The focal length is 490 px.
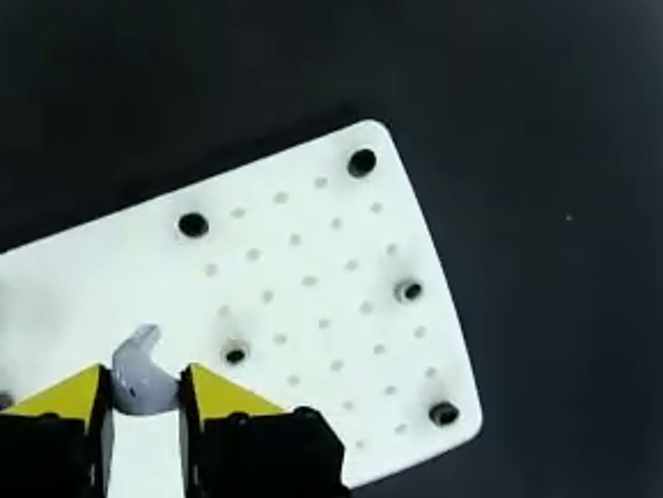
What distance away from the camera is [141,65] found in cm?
22.1

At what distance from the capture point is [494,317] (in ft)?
0.75

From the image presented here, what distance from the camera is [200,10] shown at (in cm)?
22.6

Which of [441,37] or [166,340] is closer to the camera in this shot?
[166,340]

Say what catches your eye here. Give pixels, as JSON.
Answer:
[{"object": "tiny lavender-white earbud", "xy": [138, 366]}]

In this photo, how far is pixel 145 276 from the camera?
8.12 inches

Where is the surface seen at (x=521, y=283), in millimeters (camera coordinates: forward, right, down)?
(231, 97, 19)

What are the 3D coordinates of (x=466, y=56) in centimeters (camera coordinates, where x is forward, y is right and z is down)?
(23.9, 7.8, -9.6)

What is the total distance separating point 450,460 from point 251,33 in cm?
23.5

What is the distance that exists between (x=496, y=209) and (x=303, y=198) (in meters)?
0.10

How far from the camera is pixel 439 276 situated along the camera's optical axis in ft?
0.72

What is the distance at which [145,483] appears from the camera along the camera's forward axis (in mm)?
198

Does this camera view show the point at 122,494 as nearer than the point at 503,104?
Yes

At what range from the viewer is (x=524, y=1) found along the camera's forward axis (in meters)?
0.25

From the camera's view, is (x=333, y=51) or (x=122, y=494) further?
(x=333, y=51)

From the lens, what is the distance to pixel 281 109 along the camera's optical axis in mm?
226

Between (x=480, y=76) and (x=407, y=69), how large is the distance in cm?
4.2

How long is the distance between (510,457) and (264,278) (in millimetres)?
159
